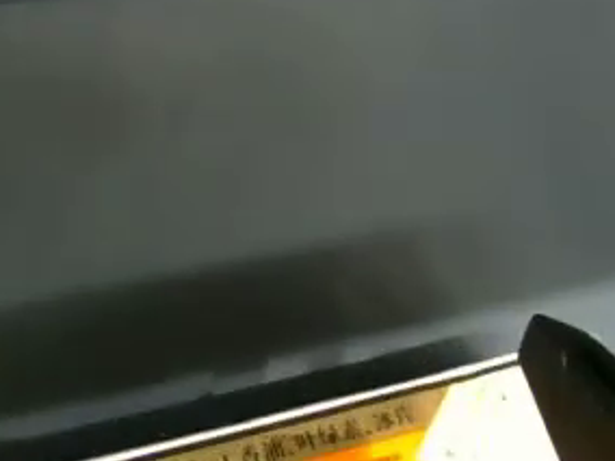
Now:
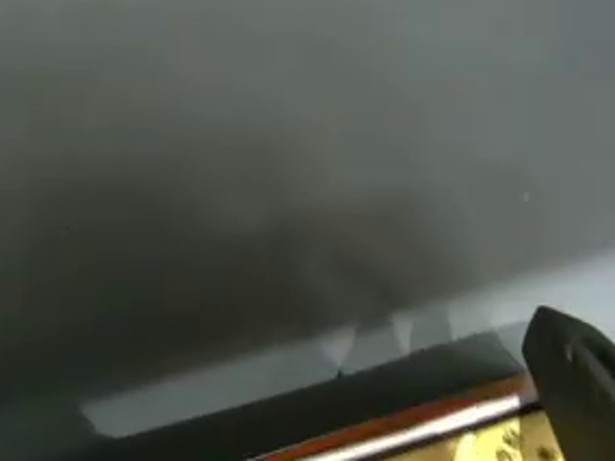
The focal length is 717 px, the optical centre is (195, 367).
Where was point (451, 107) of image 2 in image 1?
[444, 187]
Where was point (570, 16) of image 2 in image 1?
[526, 129]
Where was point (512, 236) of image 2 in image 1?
[485, 279]
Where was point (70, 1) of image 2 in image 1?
[178, 94]
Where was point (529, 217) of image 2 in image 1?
[497, 266]
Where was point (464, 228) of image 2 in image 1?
[452, 271]
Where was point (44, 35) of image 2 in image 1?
[160, 117]
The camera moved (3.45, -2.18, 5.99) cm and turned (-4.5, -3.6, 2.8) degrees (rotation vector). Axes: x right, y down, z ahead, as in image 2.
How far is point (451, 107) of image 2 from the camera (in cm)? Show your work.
Match in image 1: (444, 187)
Lens distortion: small
Corrected for the turn = (444, 187) rotated by (4.5, 3.6, -2.8) degrees = (491, 107)
Disparity in x = 491 - 451 = 40 px
Pixels from centre = 491 - 195 = 296 px
Depth = (focal length * move right - pixels from centre * move ahead) / disparity = (717 * 3.45 - 296 * 5.99) / 40 = (2473.65 - 1773.04) / 40 = 700.61 / 40 = 17.5 cm
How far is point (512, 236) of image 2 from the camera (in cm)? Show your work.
Match in image 1: (485, 279)
Lens distortion: small
Corrected for the turn = (485, 279) rotated by (4.5, 3.6, -2.8) degrees = (537, 202)
Disparity in y = 202 - 236 = -34 px
Pixels from centre = 202 - 367 = -165 px
Depth = (focal length * move down - pixels from centre * move ahead) / disparity = (717 * (-2.18) - (-165) * 5.99) / (-34) = (-1563.06 - (-988.35)) / (-34) = -574.71 / (-34) = 16.9 cm
